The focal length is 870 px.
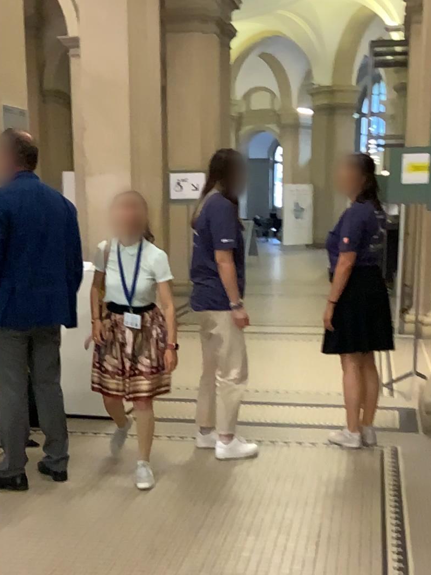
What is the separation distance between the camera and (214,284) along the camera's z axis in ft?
15.7

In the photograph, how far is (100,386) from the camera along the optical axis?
4.63 metres

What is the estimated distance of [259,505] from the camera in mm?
4109

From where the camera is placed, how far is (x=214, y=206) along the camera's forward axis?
4740 millimetres

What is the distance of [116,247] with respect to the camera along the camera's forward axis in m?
4.52

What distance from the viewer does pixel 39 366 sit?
4463 millimetres

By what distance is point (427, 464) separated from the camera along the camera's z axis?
4708 millimetres

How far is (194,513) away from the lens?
400 cm
